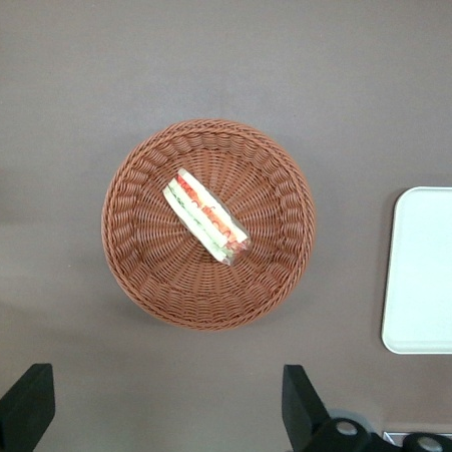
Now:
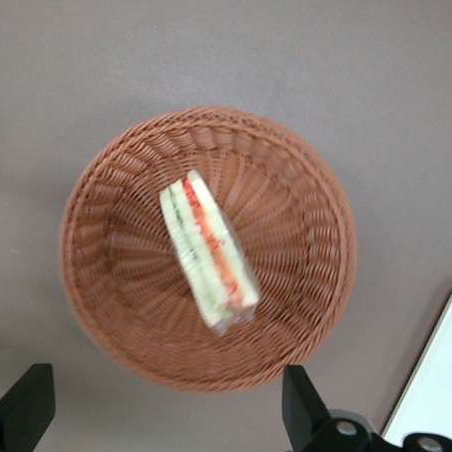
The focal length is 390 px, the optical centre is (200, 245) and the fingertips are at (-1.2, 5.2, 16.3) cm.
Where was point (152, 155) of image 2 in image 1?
[150, 167]
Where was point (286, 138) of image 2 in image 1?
[236, 128]
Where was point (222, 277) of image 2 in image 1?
[219, 229]
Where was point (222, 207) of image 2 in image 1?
[209, 188]
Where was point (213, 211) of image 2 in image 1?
[202, 190]
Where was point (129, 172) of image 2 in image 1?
[138, 183]
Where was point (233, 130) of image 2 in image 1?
[199, 133]
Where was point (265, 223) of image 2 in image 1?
[242, 192]
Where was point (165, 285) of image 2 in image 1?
[184, 259]
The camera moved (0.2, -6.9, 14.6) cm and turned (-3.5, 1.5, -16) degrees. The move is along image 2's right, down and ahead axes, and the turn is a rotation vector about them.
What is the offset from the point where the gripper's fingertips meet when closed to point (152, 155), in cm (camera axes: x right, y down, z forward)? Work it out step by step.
Same point in image 1: (150, 167)
Lens distortion: small
Without the rotation = (150, 167) rotated by (3.5, -1.5, 16) degrees = (166, 129)
Shift in y = 129 − 155 = -26 px
Pixels from centre = 129 − 245 = -116 px
Depth = (focal length × move down − pixels from centre × move ahead) ÷ shift = (390 × (-6.9) − (-116) × 14.6) ÷ (-26) = (-2691 − (-1693.6)) ÷ (-26) = -997.4 ÷ (-26) = 38.4 cm
Right of the camera = (x − centre x) × depth ÷ focal length = (152 − 200) × 38.4 ÷ 390 = -4.7 cm
Down from the camera = (y − centre y) × depth ÷ focal length = (155 − 245) × 38.4 ÷ 390 = -8.9 cm
From the fingertips = (right, down, depth) − fingertips = (-4.7, -8.9, 38.4) − (-1.2, 5.2, 16.3) = (-3.5, -14.1, 22.1) cm
Would the fingertips close on that exact spot? no
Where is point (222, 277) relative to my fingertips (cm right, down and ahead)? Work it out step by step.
Same point in image 1: (219, 229)
Lens distortion: small
Without the rotation = (219, 229) rotated by (3.5, -1.5, 16) degrees = (216, 210)
Shift in y = 210 − 277 = -67 px
Pixels from centre = 210 − 245 = -35 px
Depth = (focal length × move down − pixels from centre × move ahead) ÷ shift = (390 × (-6.9) − (-35) × 14.6) ÷ (-67) = (-2691 − (-511)) ÷ (-67) = -2180 ÷ (-67) = 32.5 cm
Right of the camera = (x − centre x) × depth ÷ focal length = (222 − 200) × 32.5 ÷ 390 = 1.8 cm
Down from the camera = (y − centre y) × depth ÷ focal length = (277 − 245) × 32.5 ÷ 390 = 2.7 cm
From the fingertips = (right, down, depth) − fingertips = (1.8, 2.7, 32.5) − (-1.2, 5.2, 16.3) = (3.0, -2.5, 16.2) cm
Would the fingertips close on that exact spot? no
